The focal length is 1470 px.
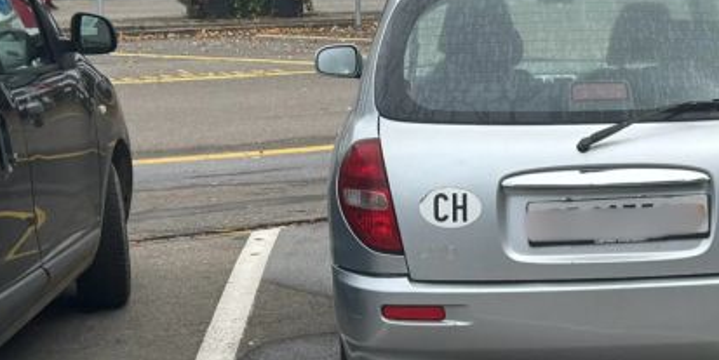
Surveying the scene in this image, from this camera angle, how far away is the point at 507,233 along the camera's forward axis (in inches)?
167

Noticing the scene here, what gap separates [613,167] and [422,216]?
1.88 ft

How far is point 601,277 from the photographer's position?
424 centimetres

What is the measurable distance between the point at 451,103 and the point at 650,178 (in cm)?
64

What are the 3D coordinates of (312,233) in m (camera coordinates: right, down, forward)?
(-0.26, 0.30, 8.27)

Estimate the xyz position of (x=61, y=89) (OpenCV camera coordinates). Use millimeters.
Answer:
(-1150, -350, 5842)

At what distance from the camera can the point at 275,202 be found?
363 inches

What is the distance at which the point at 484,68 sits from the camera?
14.8 feet

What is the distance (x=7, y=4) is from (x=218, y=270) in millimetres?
2119

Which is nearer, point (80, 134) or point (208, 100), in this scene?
point (80, 134)

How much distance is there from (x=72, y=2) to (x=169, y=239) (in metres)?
25.0

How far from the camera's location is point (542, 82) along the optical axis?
14.6 ft

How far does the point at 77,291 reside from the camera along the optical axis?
262 inches

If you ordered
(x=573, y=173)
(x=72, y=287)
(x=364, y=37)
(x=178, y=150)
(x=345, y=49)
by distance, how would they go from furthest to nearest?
(x=364, y=37) → (x=178, y=150) → (x=72, y=287) → (x=345, y=49) → (x=573, y=173)

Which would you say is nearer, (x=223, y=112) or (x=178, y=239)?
(x=178, y=239)

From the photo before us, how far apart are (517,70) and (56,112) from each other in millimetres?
2033

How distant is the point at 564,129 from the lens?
170 inches

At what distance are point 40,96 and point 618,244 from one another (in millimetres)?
2376

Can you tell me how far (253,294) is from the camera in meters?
6.91

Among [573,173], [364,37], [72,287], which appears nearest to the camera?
[573,173]

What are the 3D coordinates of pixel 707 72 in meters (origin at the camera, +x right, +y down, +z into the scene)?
(1.07, -0.33, 4.49)

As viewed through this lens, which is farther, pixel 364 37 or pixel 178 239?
pixel 364 37

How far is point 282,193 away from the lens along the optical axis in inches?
375
